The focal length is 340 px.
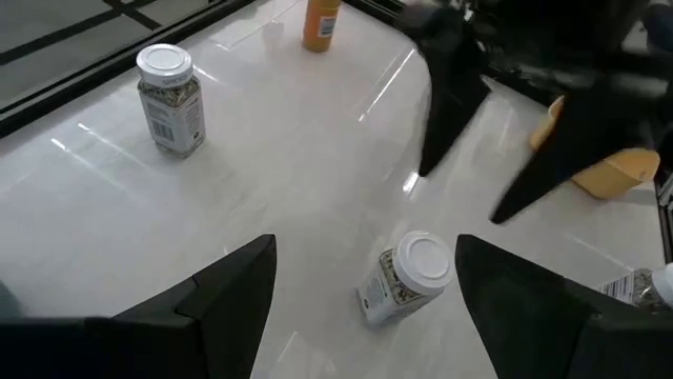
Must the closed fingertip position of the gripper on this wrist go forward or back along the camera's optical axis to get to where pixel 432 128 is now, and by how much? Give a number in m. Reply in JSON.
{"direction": "forward", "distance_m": 0.097}

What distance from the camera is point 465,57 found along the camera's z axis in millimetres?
198

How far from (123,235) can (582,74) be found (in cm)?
35.8

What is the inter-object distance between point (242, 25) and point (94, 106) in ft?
0.85

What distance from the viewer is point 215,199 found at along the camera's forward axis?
352mm

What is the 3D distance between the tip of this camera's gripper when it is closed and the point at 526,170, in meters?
0.10

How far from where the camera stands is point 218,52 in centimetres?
48.5

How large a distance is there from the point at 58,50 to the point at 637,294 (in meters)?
2.19

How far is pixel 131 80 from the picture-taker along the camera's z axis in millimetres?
417

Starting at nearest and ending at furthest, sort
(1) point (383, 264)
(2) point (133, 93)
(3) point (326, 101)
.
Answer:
1. (1) point (383, 264)
2. (2) point (133, 93)
3. (3) point (326, 101)

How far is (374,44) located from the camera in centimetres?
59.0

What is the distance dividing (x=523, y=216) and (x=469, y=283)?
0.40m

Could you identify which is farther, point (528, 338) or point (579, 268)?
point (579, 268)

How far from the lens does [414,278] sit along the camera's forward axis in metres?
0.23

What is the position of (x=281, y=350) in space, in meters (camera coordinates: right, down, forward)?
(-0.049, 0.133, 0.286)

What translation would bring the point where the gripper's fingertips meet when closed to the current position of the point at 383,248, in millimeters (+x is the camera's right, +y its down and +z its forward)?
(37, 41, 255)

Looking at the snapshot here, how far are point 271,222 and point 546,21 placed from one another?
0.915 ft

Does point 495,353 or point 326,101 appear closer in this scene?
point 495,353

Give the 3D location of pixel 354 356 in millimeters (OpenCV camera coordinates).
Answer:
(14, 143, 297)

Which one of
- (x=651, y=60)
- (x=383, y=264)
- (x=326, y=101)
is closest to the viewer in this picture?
(x=651, y=60)

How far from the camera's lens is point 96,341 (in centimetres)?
3.7

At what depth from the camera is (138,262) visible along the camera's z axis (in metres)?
0.30

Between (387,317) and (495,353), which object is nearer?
(495,353)

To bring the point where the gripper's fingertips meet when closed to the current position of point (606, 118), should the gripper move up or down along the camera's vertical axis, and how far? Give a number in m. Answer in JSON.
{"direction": "up", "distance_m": 0.049}

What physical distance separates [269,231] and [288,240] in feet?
0.07

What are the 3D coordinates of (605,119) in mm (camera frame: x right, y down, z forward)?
(109, -30, 137)

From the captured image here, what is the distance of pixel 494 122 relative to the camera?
540mm
